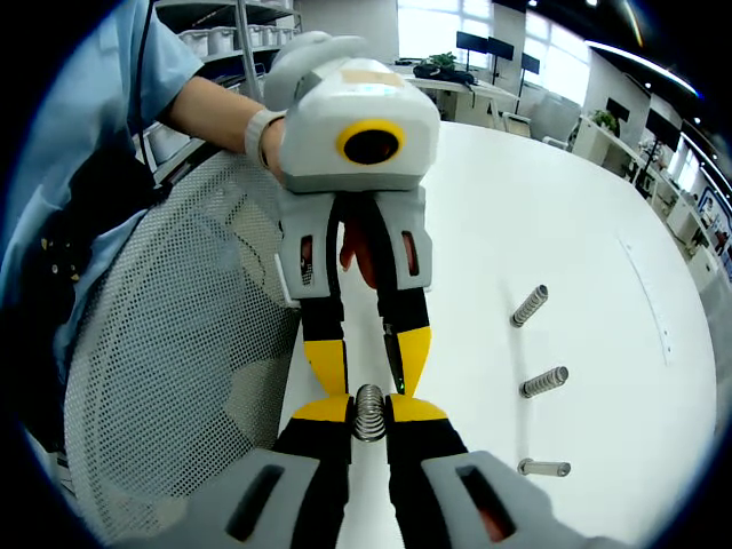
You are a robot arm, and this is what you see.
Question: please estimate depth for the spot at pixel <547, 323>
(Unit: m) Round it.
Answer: 0.21 metres

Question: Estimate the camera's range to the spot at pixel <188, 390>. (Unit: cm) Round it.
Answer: 15 centimetres

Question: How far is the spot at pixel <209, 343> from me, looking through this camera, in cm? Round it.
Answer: 19 centimetres

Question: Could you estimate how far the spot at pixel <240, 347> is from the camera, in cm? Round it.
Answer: 22 centimetres

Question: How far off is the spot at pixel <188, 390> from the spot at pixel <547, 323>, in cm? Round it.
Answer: 37 centimetres

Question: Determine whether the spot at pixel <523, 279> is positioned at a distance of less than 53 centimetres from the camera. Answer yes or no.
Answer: Yes

